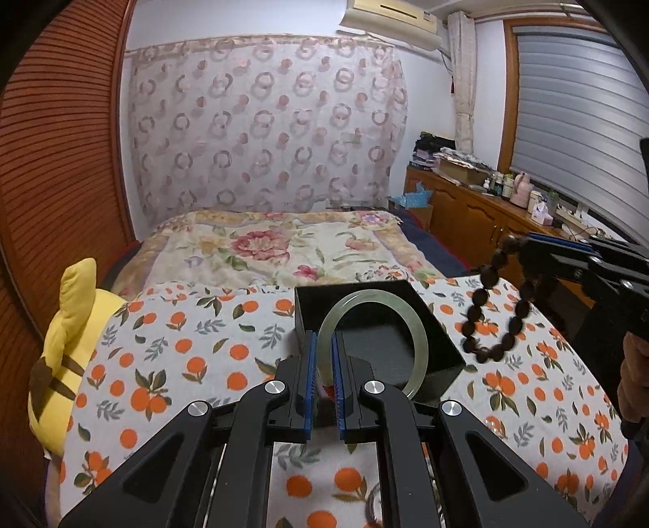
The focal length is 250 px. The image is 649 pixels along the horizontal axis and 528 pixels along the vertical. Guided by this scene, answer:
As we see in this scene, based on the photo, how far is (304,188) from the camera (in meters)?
2.005

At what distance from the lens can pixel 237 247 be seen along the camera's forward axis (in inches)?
40.68

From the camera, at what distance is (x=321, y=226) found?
4.135ft

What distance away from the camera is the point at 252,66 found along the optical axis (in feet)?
4.372

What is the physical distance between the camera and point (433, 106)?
1.769m

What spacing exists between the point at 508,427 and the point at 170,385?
0.345m

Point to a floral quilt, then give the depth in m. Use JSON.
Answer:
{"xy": [276, 248], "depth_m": 1.042}

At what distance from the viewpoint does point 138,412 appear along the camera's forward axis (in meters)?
0.160

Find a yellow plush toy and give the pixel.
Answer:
(69, 349)

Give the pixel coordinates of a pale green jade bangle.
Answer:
(372, 342)

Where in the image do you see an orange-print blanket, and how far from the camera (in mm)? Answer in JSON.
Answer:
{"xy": [170, 345], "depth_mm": 236}

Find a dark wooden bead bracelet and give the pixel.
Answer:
(493, 305)

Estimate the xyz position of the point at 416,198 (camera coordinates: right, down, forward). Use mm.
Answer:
(727, -613, 1802)

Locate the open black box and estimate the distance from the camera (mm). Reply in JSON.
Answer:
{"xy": [430, 325], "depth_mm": 229}

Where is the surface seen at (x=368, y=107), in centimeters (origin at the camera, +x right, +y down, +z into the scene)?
(36.6, -139.6, 170.1)

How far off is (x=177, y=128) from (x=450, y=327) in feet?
6.915

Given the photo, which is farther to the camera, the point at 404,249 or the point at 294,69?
the point at 294,69

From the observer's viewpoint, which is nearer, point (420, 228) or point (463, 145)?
point (420, 228)

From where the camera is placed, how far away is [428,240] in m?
1.195

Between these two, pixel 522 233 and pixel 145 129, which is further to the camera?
pixel 145 129

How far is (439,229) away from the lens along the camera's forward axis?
5.875 ft

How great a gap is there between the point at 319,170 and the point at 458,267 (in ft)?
4.678

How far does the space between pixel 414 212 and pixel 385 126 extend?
0.793 m
